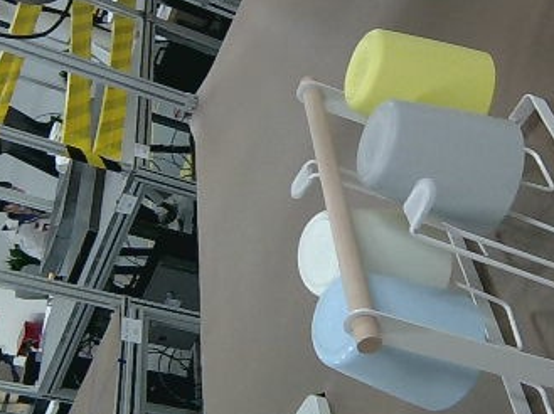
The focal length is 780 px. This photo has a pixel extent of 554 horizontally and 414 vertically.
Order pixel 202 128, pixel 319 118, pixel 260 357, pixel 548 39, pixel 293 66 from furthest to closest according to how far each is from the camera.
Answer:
pixel 202 128
pixel 293 66
pixel 260 357
pixel 548 39
pixel 319 118

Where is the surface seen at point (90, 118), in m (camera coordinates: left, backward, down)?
(0.653, -2.797, -0.311)

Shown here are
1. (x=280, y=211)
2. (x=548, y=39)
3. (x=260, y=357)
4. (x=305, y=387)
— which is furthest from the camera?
(x=280, y=211)

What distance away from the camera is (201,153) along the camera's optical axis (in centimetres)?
159.4

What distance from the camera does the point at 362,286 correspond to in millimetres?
404

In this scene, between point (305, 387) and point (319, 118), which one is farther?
point (305, 387)

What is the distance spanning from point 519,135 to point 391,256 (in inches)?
4.22

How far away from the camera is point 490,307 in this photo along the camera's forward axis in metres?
0.57

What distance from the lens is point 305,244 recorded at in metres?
0.51

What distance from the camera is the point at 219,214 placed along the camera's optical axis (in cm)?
134.7

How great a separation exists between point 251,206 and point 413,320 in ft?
2.52

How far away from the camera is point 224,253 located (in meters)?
1.25

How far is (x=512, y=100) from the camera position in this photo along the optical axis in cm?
62.1

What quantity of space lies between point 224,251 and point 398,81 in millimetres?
795

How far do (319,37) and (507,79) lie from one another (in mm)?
513

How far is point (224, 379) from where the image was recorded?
108.8cm

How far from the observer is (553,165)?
0.55m

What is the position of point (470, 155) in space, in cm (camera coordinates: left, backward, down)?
(-11.2, -44.4, -3.0)

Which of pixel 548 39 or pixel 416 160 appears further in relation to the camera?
pixel 548 39

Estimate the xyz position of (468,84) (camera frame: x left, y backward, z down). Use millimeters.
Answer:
(-125, -498, -80)

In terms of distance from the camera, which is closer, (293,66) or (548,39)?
(548,39)

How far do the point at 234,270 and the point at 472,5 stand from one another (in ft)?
1.95

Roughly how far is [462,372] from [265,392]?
0.52 metres
